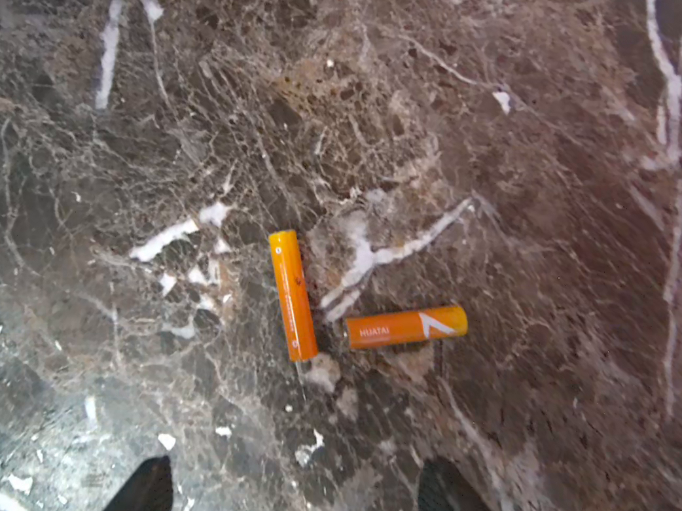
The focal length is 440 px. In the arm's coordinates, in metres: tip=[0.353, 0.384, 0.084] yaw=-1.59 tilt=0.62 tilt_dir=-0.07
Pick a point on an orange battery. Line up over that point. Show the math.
Orange battery: at (286, 256)
Spot straight below the gripper: (280, 408)
Offset right in the picture ~ 0.002 m
Offset up in the picture ~ 0.051 m
Picture right, in the arm's axes = (cos(yaw), sin(yaw)) = (cos(-1.59), sin(-1.59)) = (-0.019, -1.000)
Picture up, in the arm's axes = (-sin(yaw), cos(yaw)) = (1.000, -0.019)
Move = offset right * picture right + offset up * picture up = 0.002 * (-0.019, -1.000) + 0.051 * (1.000, -0.019) = (0.051, -0.003) m
Goal = tip + move = (0.353, 0.384) + (0.051, -0.003) = (0.404, 0.381) m
Distance to move = sqrt(0.051**2 + (-0.003)**2) = 0.051 m
Lined up before moving (within 0.02 m)? 0.051 >= 0.02, so no
